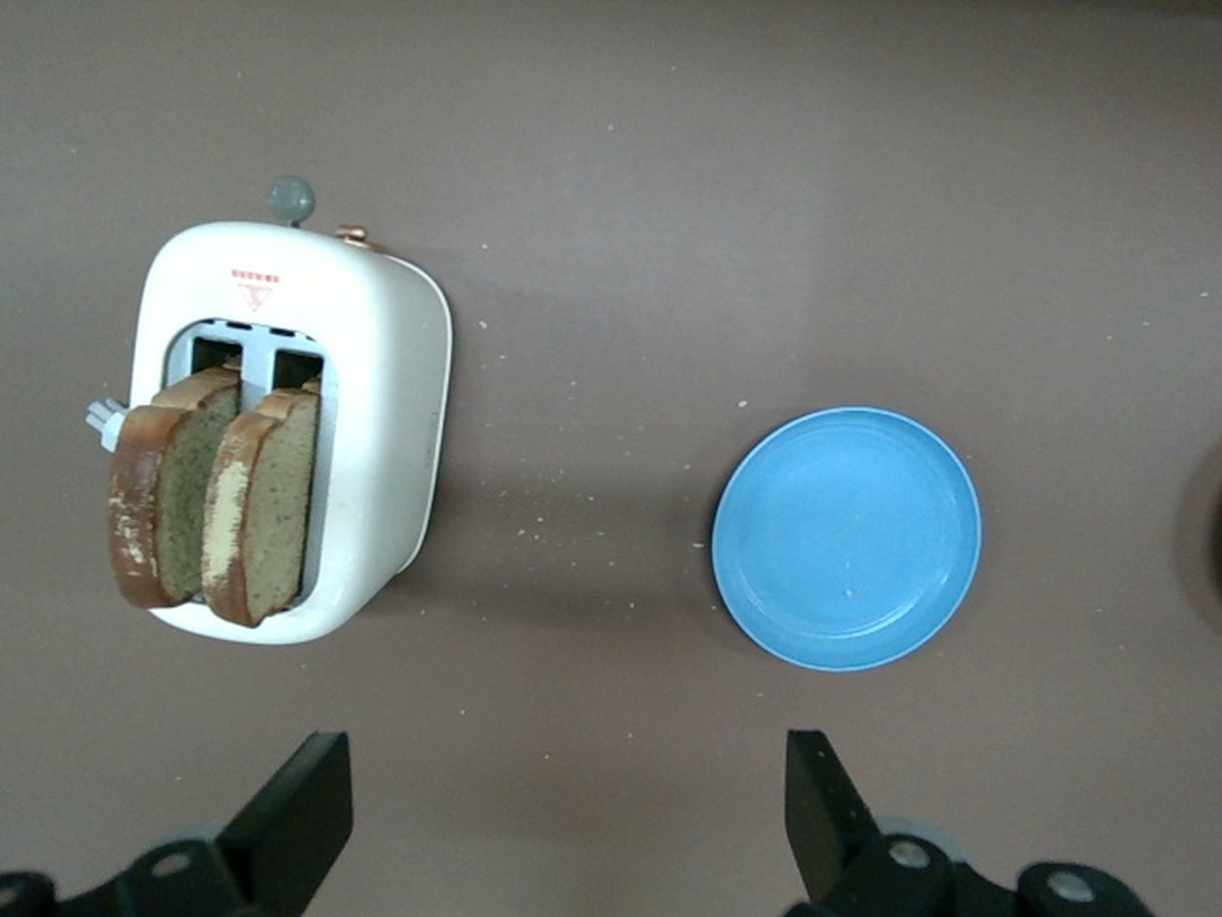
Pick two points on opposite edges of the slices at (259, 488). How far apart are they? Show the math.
Actual span ~ 10.7 cm
Edge pixels: (245, 625), (269, 395)
Span in the image = sqrt((269 - 245)**2 + (625 - 395)**2) = 231 px
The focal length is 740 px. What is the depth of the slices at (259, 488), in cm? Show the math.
Depth = focal length * actual span / span in the image = 740 * 10.7 / 231 = 34.3 cm
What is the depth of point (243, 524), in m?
0.32
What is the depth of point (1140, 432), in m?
0.56
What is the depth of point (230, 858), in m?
0.11
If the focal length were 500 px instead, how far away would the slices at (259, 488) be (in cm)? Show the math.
Depth = focal length * actual span / span in the image = 500 * 10.7 / 231 = 23.2 cm
